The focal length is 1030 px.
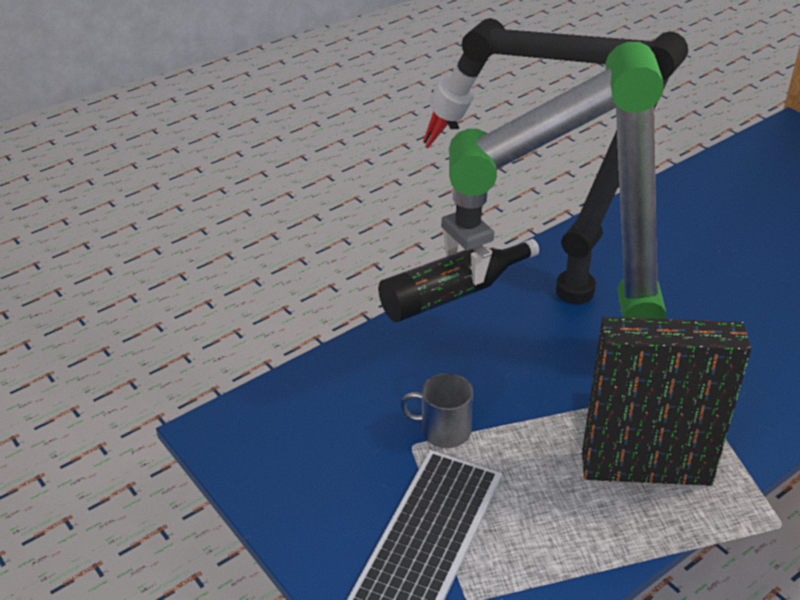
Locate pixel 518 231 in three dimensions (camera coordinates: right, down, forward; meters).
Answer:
(0.415, -0.240, 3.607)

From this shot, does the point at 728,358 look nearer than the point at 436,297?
Yes

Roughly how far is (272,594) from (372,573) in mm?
1024

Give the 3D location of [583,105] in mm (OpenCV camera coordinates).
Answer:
(274, -290, 1540)

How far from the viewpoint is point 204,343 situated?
10.449 ft

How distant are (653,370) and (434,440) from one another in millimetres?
413

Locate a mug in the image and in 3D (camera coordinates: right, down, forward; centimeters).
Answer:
[444,421], at (7.4, 20.3, 172.2)

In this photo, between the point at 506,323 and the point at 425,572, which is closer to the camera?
the point at 425,572

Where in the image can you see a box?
(662, 399)

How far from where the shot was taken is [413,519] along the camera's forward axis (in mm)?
1630

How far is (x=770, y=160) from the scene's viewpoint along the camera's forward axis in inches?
96.08

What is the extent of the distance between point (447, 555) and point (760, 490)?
0.54 meters

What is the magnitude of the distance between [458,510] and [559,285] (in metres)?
0.59

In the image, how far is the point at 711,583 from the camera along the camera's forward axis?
2504 millimetres

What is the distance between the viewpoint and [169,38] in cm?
445.6

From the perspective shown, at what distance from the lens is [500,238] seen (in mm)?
3577

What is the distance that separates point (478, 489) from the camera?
1674mm

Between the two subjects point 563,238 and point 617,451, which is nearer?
point 617,451

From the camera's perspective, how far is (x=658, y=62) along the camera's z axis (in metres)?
1.66
